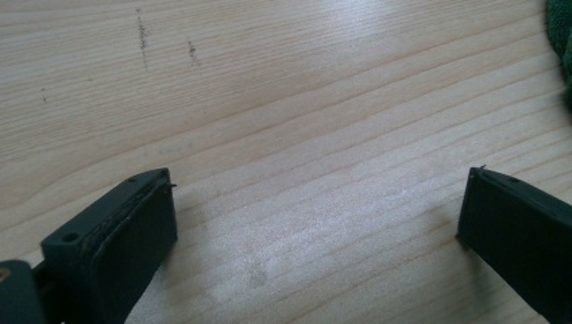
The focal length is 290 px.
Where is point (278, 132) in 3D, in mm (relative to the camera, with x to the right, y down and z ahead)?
(-2, -11, 111)

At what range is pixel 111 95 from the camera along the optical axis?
0.395ft

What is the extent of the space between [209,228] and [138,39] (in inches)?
3.86

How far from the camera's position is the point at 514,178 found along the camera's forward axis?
0.234 feet

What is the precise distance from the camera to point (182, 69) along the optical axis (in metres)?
0.126

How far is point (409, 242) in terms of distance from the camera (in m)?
0.093

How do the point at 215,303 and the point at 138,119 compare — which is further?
the point at 138,119

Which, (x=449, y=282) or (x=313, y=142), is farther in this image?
(x=313, y=142)

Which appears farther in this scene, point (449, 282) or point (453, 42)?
point (453, 42)

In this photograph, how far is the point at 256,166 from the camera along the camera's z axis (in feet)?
0.344

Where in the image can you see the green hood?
[563,27]

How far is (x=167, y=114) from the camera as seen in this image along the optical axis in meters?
0.116

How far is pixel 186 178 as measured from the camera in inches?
4.06

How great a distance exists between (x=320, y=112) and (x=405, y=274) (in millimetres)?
64

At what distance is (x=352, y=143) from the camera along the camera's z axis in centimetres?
10.9

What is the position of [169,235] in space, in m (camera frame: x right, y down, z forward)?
(-0.032, 0.021, 0.081)

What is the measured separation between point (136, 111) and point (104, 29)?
5.5 centimetres
